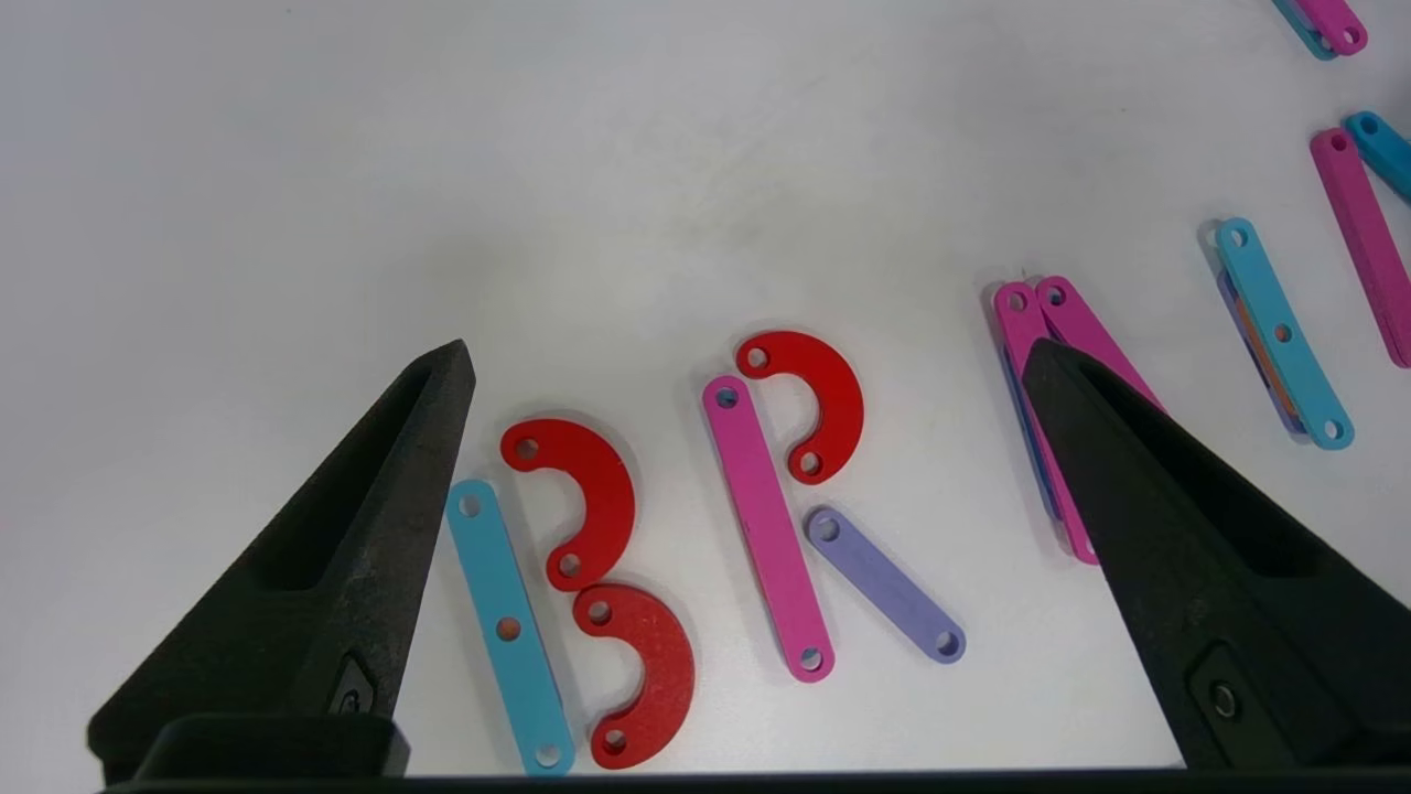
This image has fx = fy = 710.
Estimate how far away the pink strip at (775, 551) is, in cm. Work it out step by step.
Physical span ~ 13.2 cm
Endpoints: (718, 377), (818, 679)
Span in pixels = sqrt((818 - 718)**2 + (679 - 377)**2) = 318 px
Depth = focal length * physical span / span in pixels = 710 * 13.2 / 318 = 29.5 cm
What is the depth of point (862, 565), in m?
0.30
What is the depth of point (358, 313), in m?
0.30
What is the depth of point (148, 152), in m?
0.30
